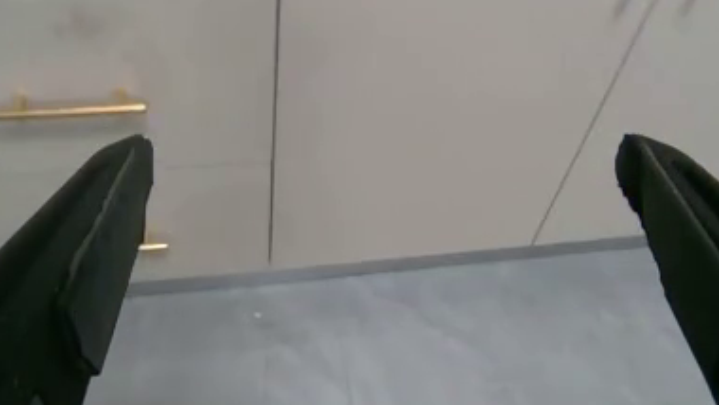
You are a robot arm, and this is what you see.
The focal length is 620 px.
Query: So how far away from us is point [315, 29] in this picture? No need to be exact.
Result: 0.63 metres
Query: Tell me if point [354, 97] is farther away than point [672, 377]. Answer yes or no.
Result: no
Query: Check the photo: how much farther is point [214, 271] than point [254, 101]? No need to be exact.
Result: 0.23 metres
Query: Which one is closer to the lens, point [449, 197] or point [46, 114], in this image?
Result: point [46, 114]
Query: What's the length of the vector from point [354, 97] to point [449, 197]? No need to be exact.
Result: 0.27 metres
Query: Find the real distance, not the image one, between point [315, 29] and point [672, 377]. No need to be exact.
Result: 0.81 metres
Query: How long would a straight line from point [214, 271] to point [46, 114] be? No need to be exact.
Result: 0.38 metres
